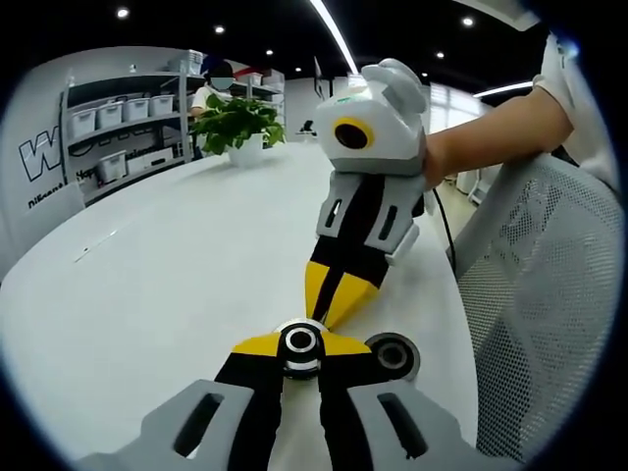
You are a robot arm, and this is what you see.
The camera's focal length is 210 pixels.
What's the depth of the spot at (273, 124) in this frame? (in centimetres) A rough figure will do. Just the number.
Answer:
69
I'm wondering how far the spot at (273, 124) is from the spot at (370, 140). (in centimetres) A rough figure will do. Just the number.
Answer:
71
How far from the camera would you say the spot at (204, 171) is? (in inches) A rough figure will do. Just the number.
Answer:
29
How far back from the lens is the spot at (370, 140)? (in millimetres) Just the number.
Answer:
120
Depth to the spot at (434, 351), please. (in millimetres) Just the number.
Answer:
124
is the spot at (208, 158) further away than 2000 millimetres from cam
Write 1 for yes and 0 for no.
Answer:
0
